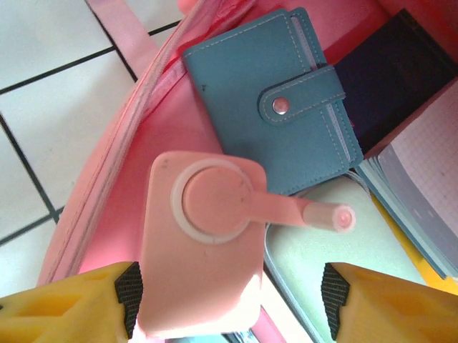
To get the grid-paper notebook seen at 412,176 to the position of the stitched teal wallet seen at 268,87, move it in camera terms 3.7 inches to the left, 2.0 inches up and 0.7 inches back.
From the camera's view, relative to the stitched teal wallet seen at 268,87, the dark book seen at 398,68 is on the right.
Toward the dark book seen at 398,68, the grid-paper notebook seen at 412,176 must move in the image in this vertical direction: up.
